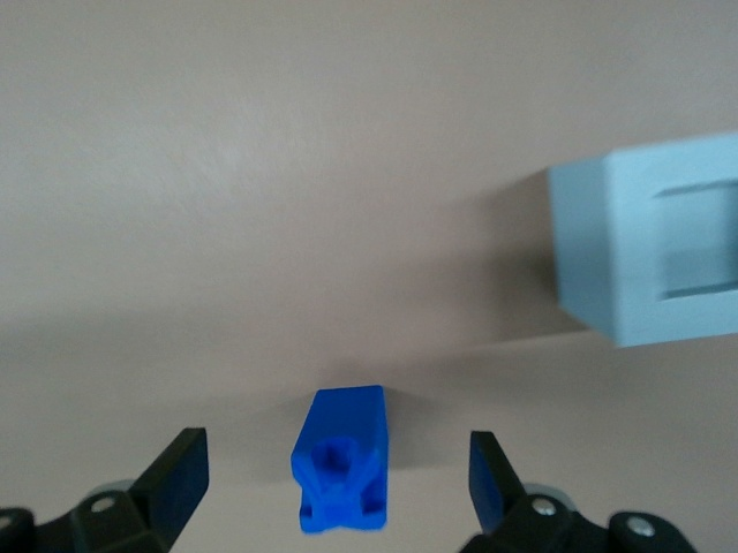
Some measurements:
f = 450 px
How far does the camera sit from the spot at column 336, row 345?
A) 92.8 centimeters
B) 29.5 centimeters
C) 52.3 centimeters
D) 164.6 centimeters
B)
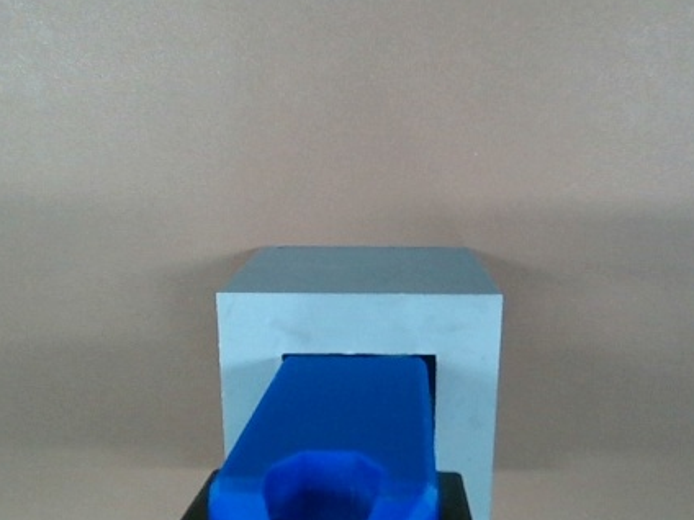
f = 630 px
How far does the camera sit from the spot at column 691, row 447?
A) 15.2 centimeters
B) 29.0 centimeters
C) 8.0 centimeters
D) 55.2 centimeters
B)
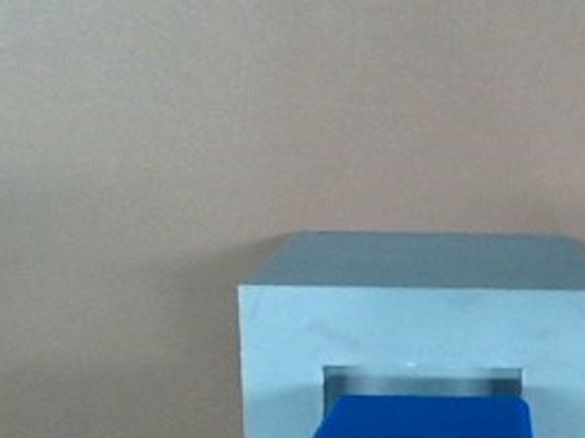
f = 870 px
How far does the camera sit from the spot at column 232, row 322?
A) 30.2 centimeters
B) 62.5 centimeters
A)
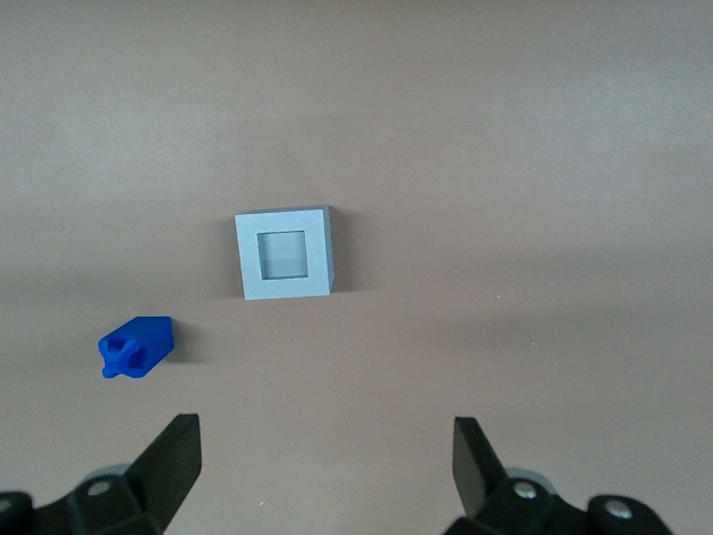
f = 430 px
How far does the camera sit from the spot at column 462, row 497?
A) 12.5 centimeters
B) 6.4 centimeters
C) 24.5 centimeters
A)
